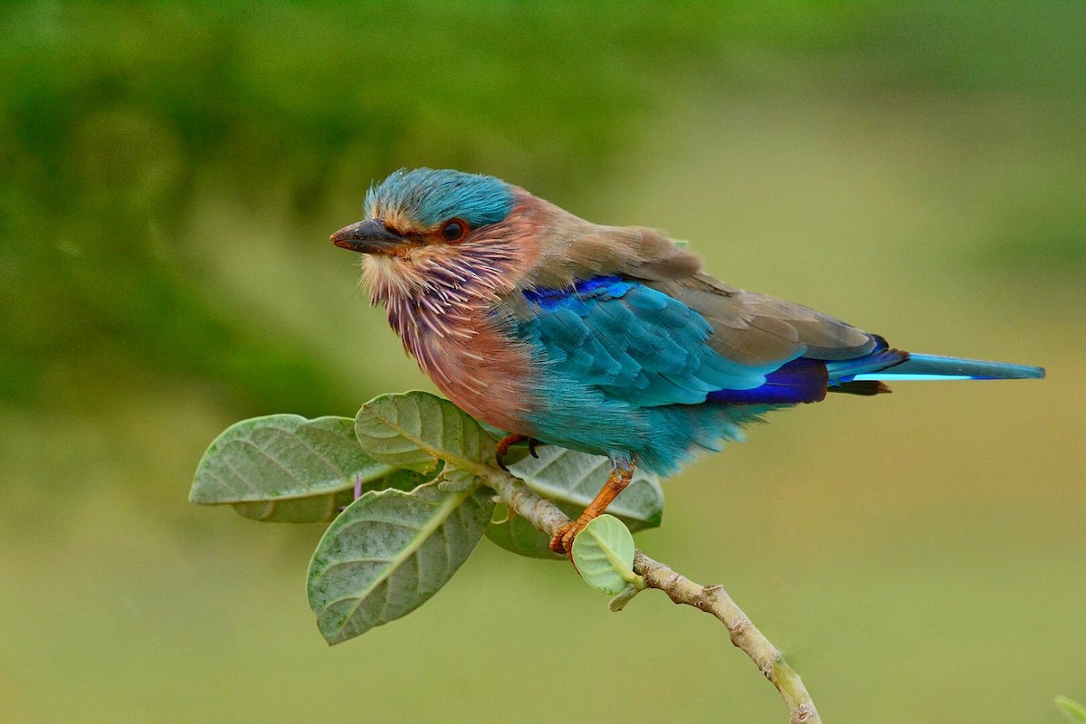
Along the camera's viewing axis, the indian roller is 69.5 cm out.
